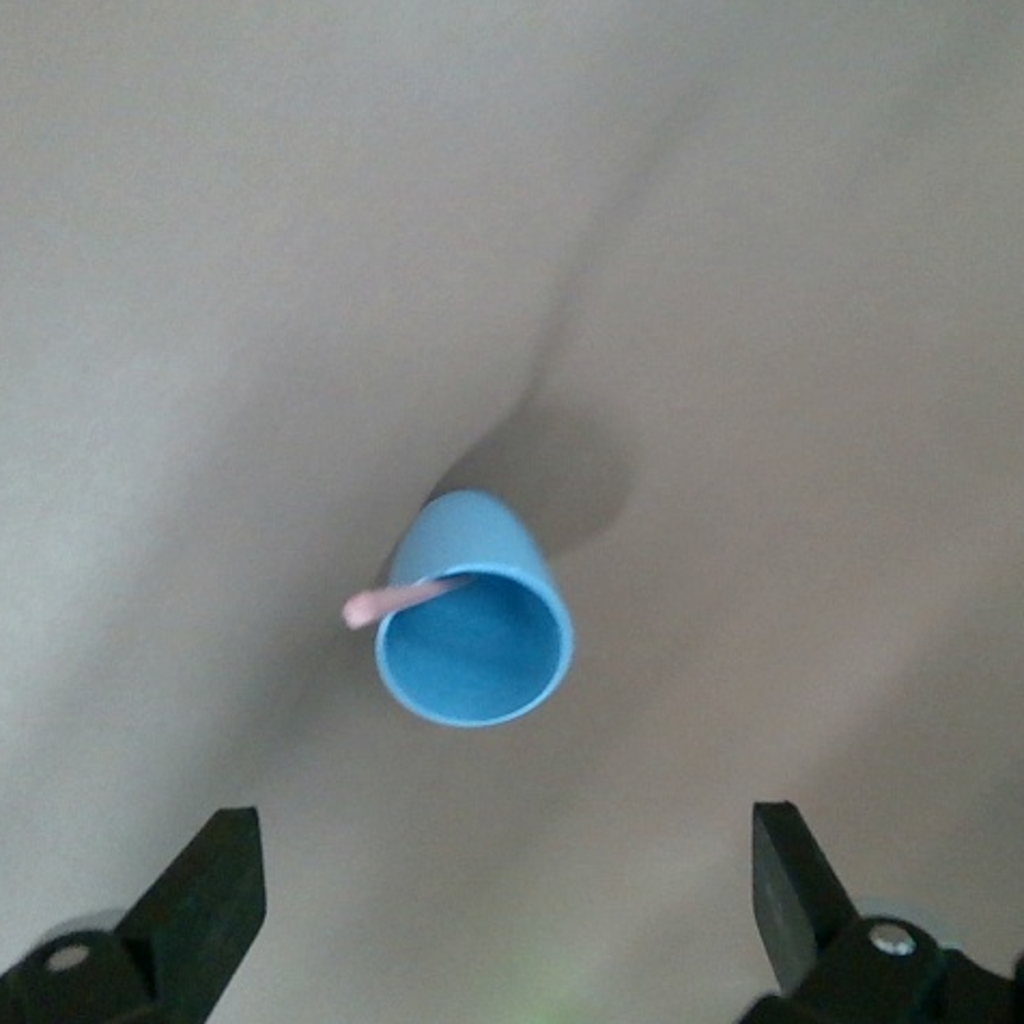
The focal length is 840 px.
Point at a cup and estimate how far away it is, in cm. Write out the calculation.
Location: (476, 657)
Opposite edges: (417, 516), (508, 719)
Span in pixels = √((508 − 417)² + (719 − 516)²) = 222 px
Physical span ≈ 10.2 cm
Depth = focal length × physical span / span in pixels = 840 × 10.2 / 222 = 38.6 cm
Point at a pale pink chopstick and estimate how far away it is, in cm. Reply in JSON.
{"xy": [399, 599], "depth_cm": 28.5}
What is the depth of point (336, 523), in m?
0.412
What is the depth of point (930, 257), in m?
0.404
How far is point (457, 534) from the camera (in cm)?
35.2
